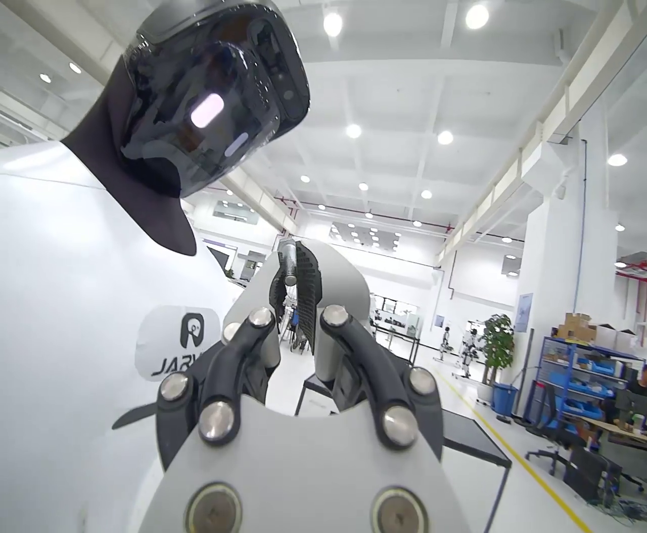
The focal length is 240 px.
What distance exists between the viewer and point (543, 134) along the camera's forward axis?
4055mm

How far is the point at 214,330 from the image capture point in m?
0.265

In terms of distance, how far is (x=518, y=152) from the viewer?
4902 millimetres

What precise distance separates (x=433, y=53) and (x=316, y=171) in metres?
3.964

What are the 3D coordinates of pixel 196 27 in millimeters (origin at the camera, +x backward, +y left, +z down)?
(-206, 102, -207)

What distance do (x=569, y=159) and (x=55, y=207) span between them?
6.301 meters

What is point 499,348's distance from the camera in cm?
472.5

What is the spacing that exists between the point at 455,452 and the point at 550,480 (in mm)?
3071

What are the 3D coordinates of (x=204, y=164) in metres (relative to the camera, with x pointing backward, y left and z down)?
(-0.288, 0.128, -0.111)

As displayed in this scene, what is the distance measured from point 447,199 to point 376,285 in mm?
3260

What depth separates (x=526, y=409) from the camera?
408.0 cm

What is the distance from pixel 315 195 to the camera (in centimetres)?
826.7

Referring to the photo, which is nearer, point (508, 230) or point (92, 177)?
point (92, 177)

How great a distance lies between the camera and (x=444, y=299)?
7.121 m

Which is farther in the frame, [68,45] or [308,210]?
[308,210]

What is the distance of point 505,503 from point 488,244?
715.6 centimetres

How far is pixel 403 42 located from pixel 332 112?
6.032 ft

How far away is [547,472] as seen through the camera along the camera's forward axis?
7.941ft

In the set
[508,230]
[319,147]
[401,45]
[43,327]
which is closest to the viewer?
[43,327]

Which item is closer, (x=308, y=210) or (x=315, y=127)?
(x=315, y=127)

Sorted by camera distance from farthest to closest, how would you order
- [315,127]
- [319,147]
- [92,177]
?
[319,147]
[315,127]
[92,177]

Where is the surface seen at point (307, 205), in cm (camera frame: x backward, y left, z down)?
(-855.0, 20.3, -183.0)

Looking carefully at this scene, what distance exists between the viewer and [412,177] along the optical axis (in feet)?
21.039
